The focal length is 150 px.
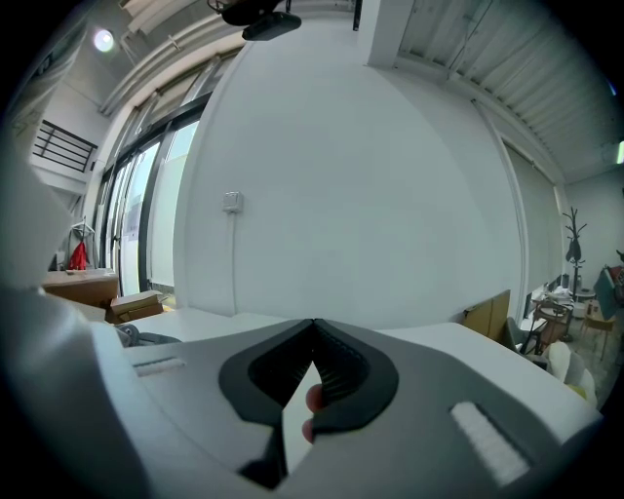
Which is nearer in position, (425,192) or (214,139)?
(425,192)

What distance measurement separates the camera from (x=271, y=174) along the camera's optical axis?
0.60 meters

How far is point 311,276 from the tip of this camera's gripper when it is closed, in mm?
467

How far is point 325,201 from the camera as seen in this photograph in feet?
1.90

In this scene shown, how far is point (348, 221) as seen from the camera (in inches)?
22.43

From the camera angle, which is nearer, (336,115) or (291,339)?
(291,339)

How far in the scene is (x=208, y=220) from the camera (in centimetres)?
60.7

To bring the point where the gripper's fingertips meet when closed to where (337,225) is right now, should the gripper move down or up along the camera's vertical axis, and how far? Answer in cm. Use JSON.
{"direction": "up", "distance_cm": 14.1}

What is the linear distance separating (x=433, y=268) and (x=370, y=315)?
34.7 cm

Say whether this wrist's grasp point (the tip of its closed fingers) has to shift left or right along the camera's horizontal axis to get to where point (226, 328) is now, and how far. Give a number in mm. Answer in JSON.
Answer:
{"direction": "left", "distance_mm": 307}

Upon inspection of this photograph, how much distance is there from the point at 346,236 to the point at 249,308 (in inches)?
20.02

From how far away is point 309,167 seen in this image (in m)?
0.59

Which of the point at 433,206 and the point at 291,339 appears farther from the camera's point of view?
the point at 433,206

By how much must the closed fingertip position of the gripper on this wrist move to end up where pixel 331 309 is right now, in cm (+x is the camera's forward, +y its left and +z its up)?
(45.1, -7.6, -19.2)

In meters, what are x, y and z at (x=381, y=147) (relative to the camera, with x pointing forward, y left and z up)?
(0.571, -0.315, 0.466)

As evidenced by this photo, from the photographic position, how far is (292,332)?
8.5 centimetres

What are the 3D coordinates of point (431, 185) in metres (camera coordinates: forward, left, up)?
(0.554, -0.553, 0.293)

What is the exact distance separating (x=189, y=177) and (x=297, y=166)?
1.967ft

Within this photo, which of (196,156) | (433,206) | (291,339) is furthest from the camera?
(196,156)

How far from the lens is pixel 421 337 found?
0.37 metres

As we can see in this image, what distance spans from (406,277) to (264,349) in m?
0.64

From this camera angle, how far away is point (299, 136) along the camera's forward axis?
595 mm

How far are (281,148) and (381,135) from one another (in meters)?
0.48

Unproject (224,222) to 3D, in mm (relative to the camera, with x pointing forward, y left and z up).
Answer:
(602, 402, 114)

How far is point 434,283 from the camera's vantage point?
540 millimetres

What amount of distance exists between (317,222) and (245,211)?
318 mm

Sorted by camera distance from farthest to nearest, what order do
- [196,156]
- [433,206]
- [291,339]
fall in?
1. [196,156]
2. [433,206]
3. [291,339]
